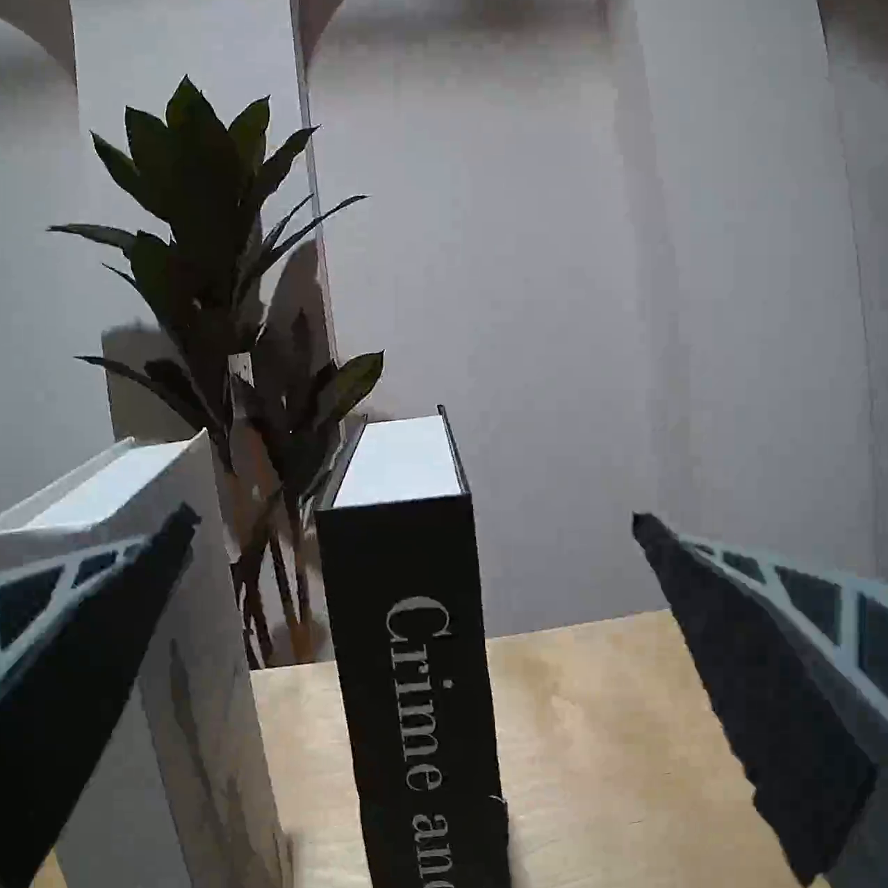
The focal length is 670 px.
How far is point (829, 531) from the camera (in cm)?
159.0
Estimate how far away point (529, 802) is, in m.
0.400
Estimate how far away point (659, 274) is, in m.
1.606
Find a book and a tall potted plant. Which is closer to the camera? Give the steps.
Book: pixel (392, 520), depth ≈ 16.7 cm
Tall potted plant: pixel (201, 175), depth ≈ 115.0 cm
Comparison: 16.7 < 115.0
Closer to the camera: book
